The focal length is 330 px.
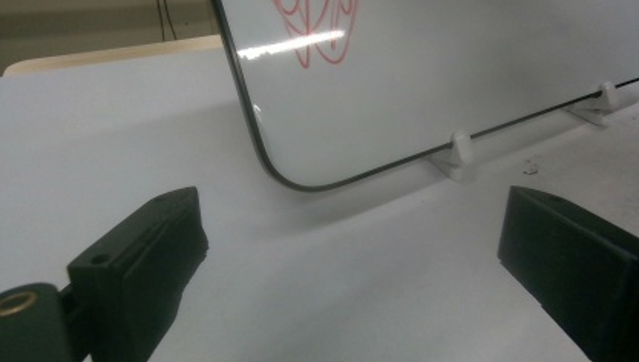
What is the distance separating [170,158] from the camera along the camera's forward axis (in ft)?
0.797

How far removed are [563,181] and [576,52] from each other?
0.377 ft

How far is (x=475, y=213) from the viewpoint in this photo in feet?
0.698

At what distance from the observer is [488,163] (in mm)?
250

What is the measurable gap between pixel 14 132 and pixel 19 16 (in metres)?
1.342

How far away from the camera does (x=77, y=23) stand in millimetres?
1226

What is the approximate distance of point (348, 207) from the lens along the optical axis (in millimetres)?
214

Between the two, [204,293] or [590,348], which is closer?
[590,348]

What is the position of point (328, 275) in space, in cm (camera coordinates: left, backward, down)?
(-0.5, -17.9, 5.1)

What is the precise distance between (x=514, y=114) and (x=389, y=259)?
150 millimetres

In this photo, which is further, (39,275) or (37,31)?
(37,31)

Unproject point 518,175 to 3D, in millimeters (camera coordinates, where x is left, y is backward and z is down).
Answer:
(-144, -241, -4)

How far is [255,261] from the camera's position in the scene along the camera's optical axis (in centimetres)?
18.3

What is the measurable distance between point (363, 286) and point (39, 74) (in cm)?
37.5

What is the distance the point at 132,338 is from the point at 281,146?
0.408 feet

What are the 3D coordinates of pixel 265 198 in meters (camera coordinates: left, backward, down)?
(0.035, -0.217, 0.011)

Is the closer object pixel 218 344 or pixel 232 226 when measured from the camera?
pixel 218 344

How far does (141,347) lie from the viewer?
0.212 ft

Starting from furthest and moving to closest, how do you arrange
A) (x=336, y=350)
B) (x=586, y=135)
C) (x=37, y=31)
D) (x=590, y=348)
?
(x=37, y=31)
(x=586, y=135)
(x=336, y=350)
(x=590, y=348)

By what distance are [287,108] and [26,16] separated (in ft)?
5.015

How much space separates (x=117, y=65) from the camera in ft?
1.141

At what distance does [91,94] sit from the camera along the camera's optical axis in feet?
0.991

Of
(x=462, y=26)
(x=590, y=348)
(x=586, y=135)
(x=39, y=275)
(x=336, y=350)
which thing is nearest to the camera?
(x=590, y=348)
